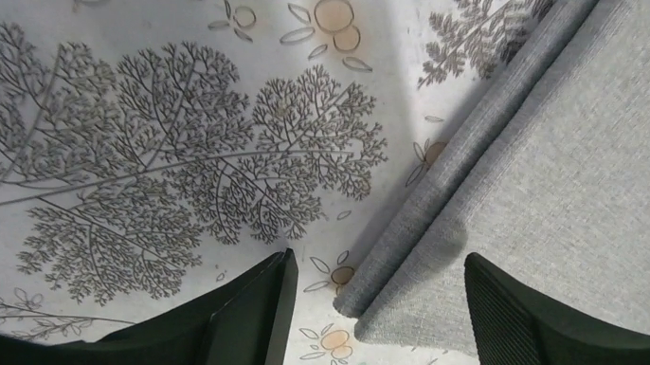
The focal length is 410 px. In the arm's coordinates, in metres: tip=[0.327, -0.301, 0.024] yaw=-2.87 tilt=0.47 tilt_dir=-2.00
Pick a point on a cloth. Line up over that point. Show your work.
Cloth: at (614, 201)
Going straight down, the gripper lands at: (375, 251)
Offset right in the image ~ 0.116 m
Offset up in the image ~ 0.000 m
Image right, in the arm's axes = (cos(yaw), sin(yaw)) = (cos(-2.87), sin(-2.87)) = (-0.963, -0.268)
Image up, in the arm's axes = (-sin(yaw), cos(yaw)) = (0.268, -0.963)
Move = offset right * image right + offset up * image up = 0.116 * (-0.963, -0.268) + 0.000 * (0.268, -0.963) = (-0.112, -0.031) m
Target = tip + move = (0.327, -0.301) + (-0.112, -0.031) = (0.215, -0.332) m
Distance to move = sqrt((-0.112)**2 + (-0.031)**2) = 0.116 m
Already lined up (within 0.02 m)? 0.116 >= 0.02, so no
